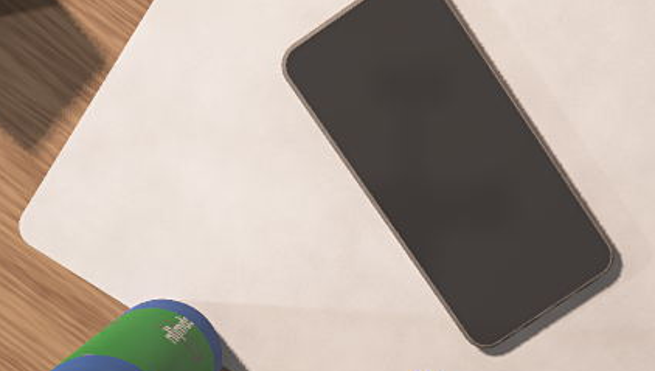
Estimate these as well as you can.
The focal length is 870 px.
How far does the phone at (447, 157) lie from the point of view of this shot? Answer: 342 mm
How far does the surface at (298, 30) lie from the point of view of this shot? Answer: 350 mm
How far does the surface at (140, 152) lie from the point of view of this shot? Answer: 362 mm
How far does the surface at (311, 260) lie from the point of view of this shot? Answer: 360 mm
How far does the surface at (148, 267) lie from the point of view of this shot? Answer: 367 mm
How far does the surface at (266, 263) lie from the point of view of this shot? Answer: 362 mm
